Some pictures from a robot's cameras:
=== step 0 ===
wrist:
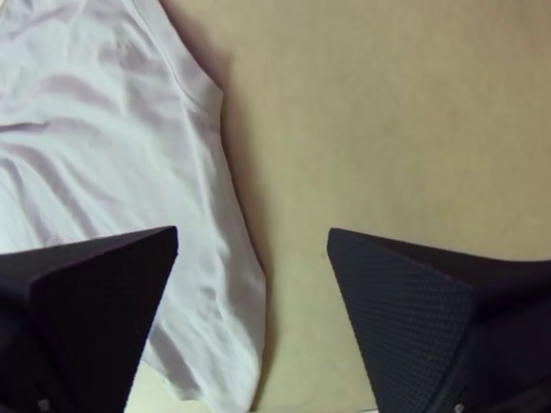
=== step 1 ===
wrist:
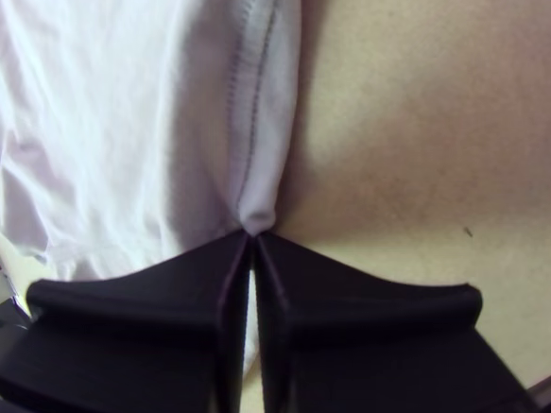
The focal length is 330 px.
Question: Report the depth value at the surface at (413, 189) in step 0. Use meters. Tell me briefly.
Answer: Depth: 0.199 m.

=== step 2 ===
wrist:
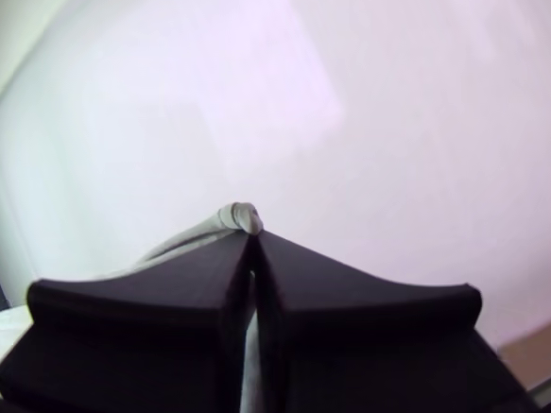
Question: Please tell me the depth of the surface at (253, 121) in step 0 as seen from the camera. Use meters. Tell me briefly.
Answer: I'd say 0.221 m.

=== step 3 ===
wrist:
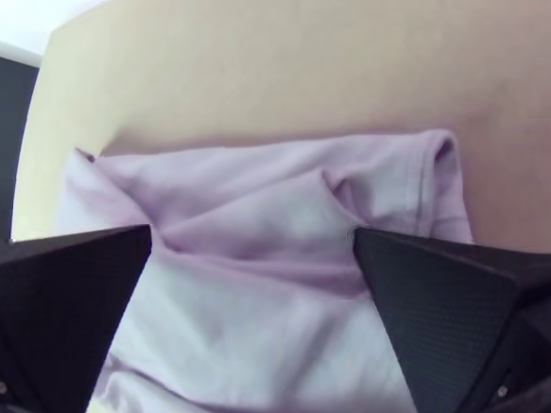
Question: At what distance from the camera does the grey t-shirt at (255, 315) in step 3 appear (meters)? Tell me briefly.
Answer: Approximately 0.115 m.

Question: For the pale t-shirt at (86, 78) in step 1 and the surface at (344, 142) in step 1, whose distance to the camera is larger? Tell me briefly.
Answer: Looks like the pale t-shirt at (86, 78) in step 1.

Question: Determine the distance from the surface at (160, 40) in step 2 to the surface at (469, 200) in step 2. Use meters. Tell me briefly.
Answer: Approximately 0.724 m.

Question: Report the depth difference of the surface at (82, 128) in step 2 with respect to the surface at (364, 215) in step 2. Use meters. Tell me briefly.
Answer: Looks like 0.158 m.

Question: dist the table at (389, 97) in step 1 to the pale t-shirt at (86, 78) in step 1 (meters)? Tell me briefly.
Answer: Approximately 0.125 m.

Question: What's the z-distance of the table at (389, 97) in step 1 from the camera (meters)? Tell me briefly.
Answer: Its depth is about 0.079 m.

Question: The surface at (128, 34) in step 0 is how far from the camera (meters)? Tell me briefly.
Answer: About 0.234 m.

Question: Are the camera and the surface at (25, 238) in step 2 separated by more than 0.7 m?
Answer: Yes.

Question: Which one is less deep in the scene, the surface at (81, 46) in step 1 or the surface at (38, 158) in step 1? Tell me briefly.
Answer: Going with the surface at (81, 46) in step 1.

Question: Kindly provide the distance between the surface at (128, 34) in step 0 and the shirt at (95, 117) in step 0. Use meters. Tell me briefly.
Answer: roughly 0.088 m

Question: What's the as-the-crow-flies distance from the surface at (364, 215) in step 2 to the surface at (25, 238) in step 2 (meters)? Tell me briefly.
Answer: Roughly 1.247 m in a straight line.

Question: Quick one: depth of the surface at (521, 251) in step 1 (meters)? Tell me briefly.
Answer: Its depth is about 0.080 m.

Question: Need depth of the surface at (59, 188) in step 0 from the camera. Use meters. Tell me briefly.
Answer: That's 0.317 m.

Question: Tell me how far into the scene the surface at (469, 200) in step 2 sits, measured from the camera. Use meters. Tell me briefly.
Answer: It's about 0.534 m away.

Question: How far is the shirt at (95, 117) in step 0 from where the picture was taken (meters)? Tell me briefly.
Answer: 0.271 m.

